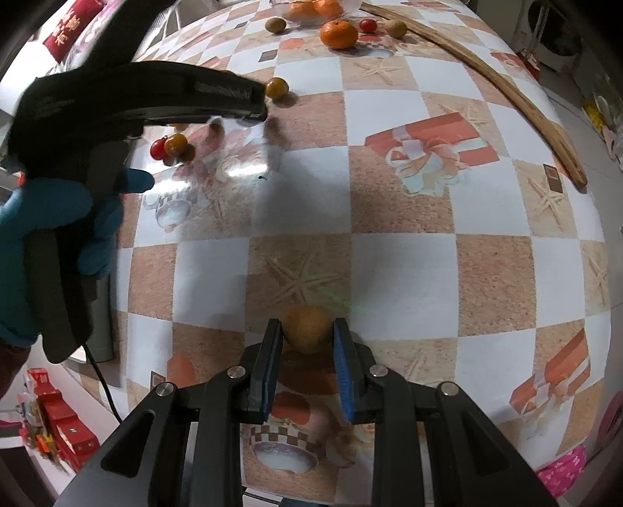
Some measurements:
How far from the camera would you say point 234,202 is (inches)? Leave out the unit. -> 6.4
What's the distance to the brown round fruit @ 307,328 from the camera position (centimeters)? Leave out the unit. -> 10.8
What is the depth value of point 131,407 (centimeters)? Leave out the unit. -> 16.0
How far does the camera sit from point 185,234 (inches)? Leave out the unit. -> 6.7
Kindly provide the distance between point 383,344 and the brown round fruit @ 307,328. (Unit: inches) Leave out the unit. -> 1.9
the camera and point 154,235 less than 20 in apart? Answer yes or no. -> Yes
